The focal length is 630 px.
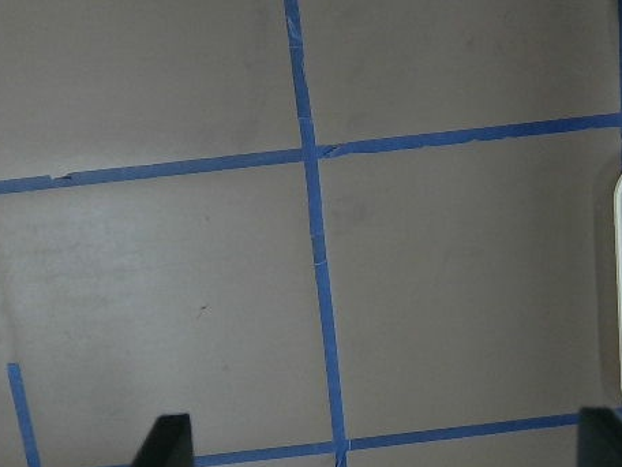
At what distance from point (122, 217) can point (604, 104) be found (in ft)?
1.202

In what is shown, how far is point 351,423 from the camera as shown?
1.702 feet

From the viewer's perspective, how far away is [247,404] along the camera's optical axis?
51.5 centimetres

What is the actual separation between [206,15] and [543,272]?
31.5 cm

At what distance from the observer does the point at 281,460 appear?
52.7 cm

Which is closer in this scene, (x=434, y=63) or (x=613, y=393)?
(x=434, y=63)

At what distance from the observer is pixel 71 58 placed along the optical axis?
0.448m

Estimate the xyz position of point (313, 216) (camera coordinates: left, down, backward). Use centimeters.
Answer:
(-0.2, -1.3, -47.6)

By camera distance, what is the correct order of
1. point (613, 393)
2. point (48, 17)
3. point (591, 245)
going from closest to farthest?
1. point (48, 17)
2. point (591, 245)
3. point (613, 393)

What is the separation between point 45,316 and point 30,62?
0.190 m

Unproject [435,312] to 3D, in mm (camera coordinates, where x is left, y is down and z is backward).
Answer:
(-97, 61, -495)

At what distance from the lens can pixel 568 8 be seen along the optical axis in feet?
1.436

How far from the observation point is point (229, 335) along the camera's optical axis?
500mm

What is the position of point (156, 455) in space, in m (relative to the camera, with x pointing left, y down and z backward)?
(0.031, 0.044, -0.130)

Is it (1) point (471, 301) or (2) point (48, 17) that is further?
(1) point (471, 301)

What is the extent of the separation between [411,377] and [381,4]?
0.937ft

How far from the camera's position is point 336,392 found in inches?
20.17

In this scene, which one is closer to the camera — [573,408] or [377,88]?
[377,88]

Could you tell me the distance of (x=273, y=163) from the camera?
467 millimetres

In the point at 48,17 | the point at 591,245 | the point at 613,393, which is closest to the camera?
the point at 48,17

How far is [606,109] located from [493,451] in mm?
286

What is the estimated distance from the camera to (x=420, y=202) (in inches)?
18.63

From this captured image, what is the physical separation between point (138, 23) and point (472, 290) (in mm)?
315
